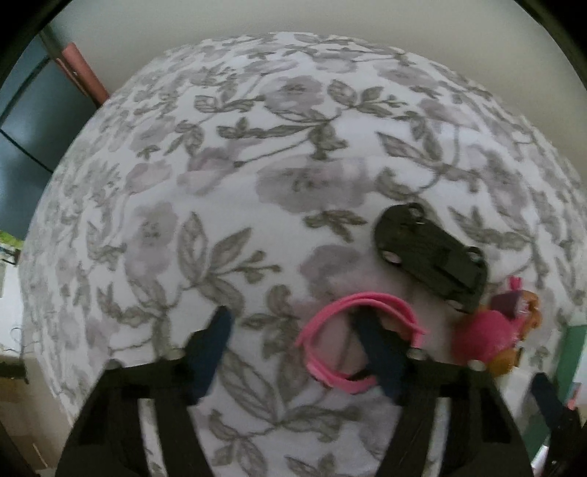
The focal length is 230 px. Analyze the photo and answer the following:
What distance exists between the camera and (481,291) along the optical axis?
0.090m

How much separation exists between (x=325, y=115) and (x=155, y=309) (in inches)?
8.07

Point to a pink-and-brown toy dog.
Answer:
(492, 330)

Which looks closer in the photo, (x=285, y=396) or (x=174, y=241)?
(x=285, y=396)

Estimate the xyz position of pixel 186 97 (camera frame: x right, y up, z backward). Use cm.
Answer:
(-13.6, 19.9, -21.5)

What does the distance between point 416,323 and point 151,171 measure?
0.248 metres

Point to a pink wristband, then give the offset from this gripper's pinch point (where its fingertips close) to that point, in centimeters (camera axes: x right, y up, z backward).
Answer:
(382, 302), offset (4.7, 0.9, 2.0)

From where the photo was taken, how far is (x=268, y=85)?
7.61 inches

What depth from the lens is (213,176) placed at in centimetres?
15.8

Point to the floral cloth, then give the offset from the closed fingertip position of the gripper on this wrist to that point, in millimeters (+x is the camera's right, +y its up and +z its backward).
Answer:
[257, 176], offset (-25, 88, -22)

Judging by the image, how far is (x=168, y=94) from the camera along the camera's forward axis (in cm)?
22.9

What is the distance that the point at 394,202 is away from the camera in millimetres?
135

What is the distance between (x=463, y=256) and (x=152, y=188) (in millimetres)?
239

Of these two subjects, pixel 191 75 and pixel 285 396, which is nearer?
pixel 285 396

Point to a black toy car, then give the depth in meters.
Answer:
[429, 257], 0.101 meters

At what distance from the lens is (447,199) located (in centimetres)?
13.0

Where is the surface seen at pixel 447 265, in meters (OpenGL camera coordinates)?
(0.080, -0.007, -0.097)

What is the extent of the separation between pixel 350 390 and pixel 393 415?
0.142ft

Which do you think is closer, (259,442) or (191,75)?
(259,442)

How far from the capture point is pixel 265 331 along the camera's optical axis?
12.5 centimetres

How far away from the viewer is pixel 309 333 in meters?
0.111
